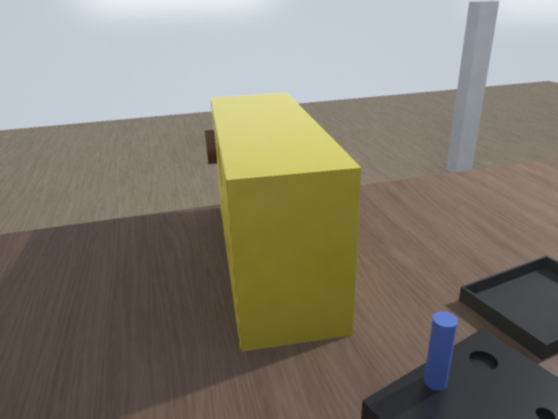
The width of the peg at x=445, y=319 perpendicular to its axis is 11 mm.
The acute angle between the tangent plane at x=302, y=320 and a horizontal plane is 90°.
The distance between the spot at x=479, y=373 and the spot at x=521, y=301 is 109 mm.
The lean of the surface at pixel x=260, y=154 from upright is 90°.
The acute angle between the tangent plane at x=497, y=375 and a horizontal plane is 0°.
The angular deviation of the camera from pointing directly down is 64°.
